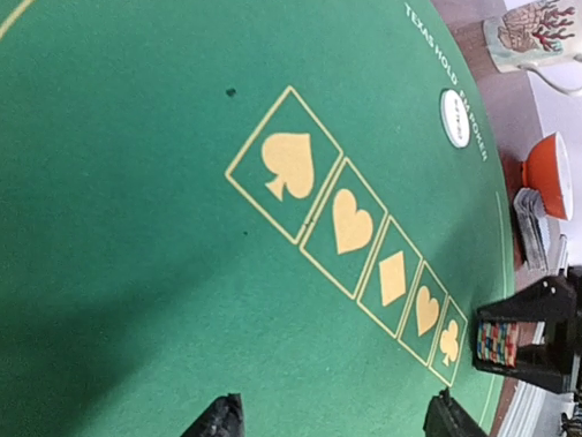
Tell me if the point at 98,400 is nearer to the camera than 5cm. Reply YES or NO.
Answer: NO.
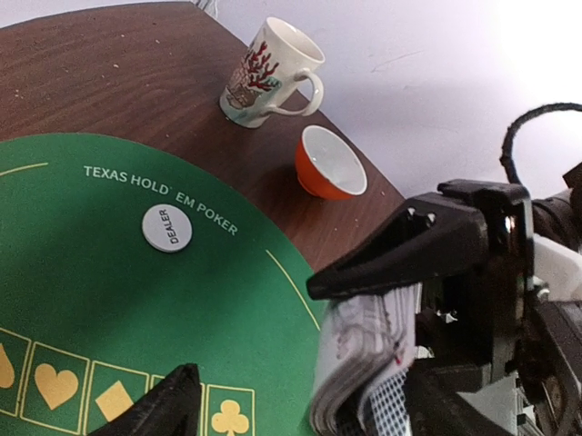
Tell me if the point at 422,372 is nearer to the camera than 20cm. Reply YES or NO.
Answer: YES.
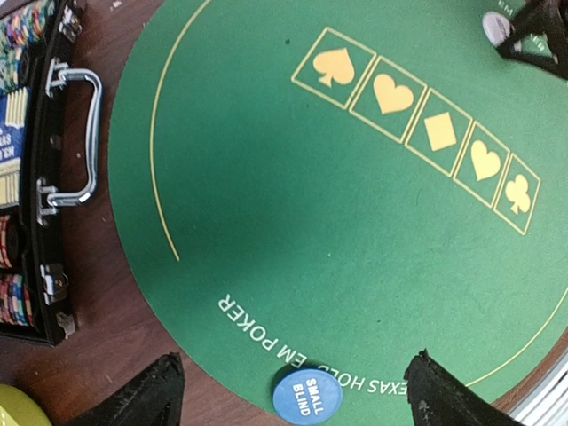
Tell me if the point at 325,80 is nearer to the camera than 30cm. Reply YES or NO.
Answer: YES.
